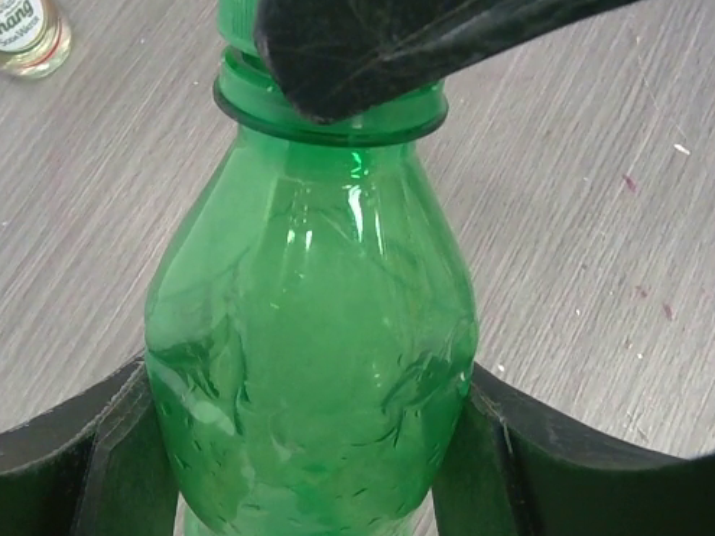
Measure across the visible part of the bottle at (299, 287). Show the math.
Real size ≈ 5.7 cm
Endpoints: (161, 258), (475, 325)
Size in pixels = √((475 - 161)² + (325 - 258)²) = 321 px
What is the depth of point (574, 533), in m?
0.061
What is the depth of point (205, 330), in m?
0.091
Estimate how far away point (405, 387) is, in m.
0.093
